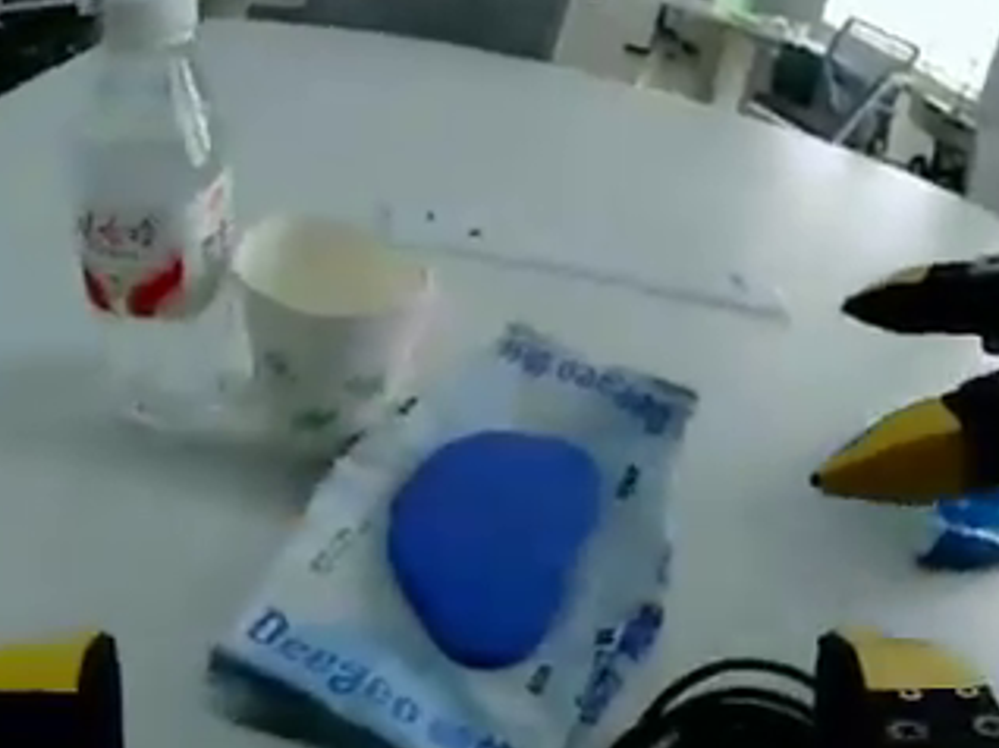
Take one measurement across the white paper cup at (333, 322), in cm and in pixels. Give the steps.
Physical size ≈ 8.5 cm
Opposite edges: (333, 224), (333, 435)
Size in the image = 435 - 224 = 211 px
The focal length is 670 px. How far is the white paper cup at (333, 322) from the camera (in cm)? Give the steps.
Distance = focal length * physical size / size in the image = 670 * 8.5 / 211 = 27.0 cm
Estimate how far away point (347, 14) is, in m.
1.03
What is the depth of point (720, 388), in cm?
36.2
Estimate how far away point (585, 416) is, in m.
0.30
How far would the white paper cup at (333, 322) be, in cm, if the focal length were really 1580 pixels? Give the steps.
Distance = focal length * physical size / size in the image = 1580 * 8.5 / 211 = 63.6 cm
